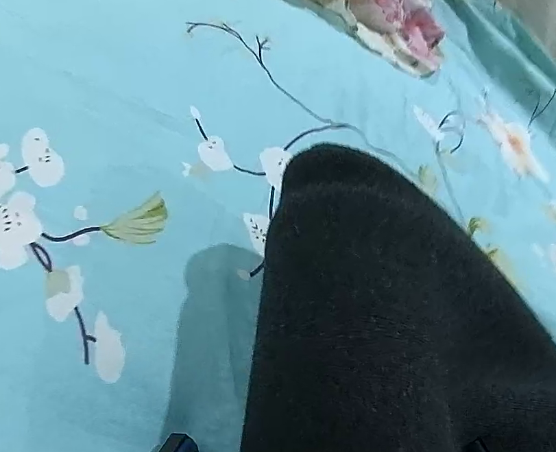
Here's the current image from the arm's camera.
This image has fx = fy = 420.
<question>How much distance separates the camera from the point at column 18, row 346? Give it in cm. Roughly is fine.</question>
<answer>10 cm.</answer>
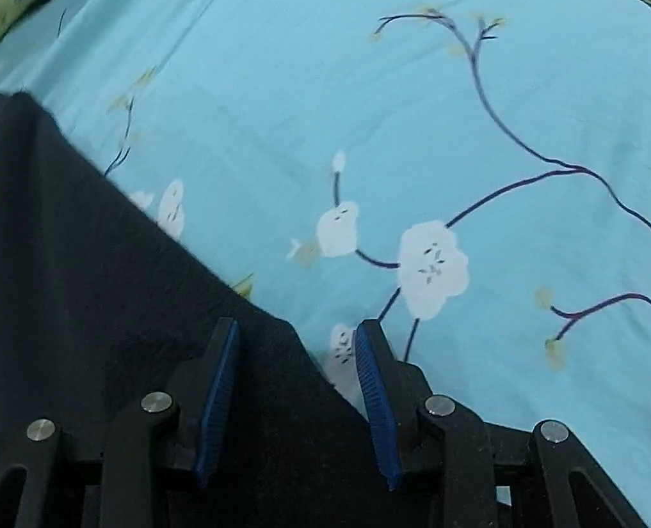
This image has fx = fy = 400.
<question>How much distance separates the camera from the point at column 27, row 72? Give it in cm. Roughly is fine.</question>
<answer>25 cm.</answer>
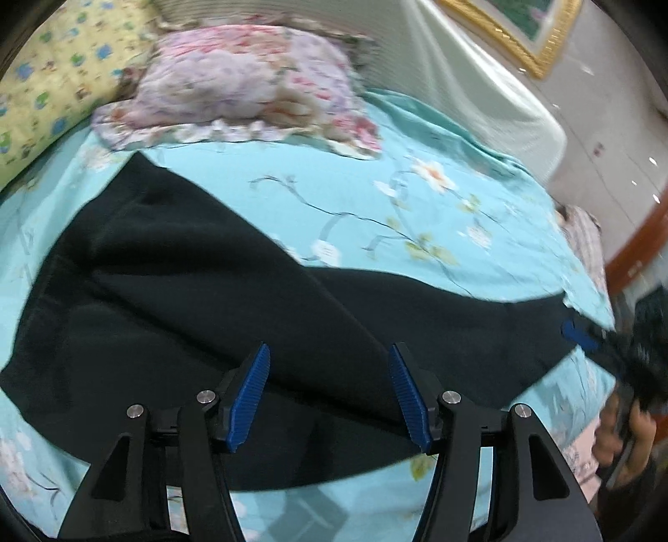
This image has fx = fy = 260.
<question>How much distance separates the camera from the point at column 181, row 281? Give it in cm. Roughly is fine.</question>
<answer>15 cm.</answer>
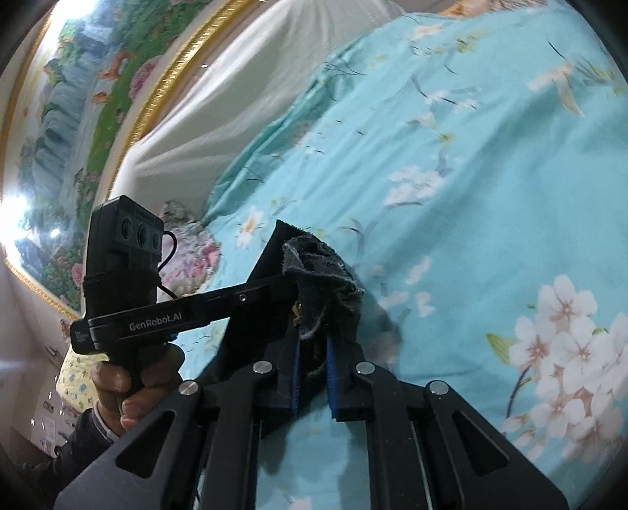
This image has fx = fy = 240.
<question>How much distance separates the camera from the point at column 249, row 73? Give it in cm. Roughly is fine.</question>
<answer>47 cm.</answer>
